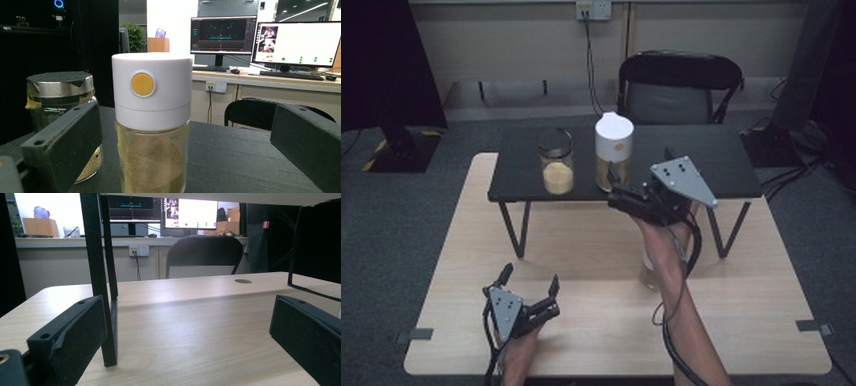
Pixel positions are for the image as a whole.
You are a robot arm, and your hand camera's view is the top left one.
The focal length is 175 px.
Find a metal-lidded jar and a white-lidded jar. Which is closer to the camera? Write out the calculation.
Metal-lidded jar: pixel (60, 105), depth ~ 15.0 cm
White-lidded jar: pixel (151, 121), depth ~ 11.3 cm
Comparison: 11.3 < 15.0
Closer to the camera: white-lidded jar
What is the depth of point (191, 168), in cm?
20.0
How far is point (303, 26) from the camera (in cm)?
138.4
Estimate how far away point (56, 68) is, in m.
1.33
